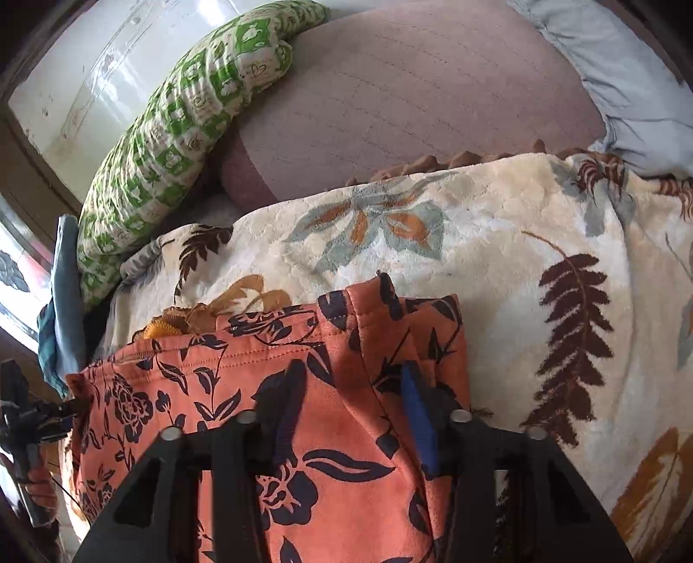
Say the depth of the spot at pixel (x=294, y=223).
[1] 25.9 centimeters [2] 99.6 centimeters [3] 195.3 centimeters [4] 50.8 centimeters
1
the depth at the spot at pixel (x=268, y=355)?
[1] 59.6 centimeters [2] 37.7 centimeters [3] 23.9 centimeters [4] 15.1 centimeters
4
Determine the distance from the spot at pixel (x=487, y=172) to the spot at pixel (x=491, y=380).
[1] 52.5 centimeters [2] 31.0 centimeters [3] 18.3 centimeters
3
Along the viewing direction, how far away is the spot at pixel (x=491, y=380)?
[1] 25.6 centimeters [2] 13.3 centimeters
2
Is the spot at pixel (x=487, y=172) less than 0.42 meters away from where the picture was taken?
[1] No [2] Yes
2
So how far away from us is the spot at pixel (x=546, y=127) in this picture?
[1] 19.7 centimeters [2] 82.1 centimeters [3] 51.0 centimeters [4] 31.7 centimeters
1
